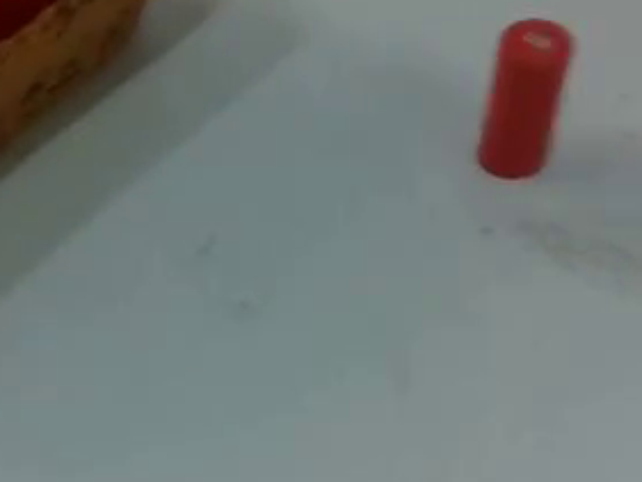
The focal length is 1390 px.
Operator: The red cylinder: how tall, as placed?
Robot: approximately 6.1cm
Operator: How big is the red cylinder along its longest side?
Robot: approximately 6.5cm
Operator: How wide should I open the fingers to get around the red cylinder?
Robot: approximately 2.7cm
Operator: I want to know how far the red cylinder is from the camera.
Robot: approximately 53.1cm
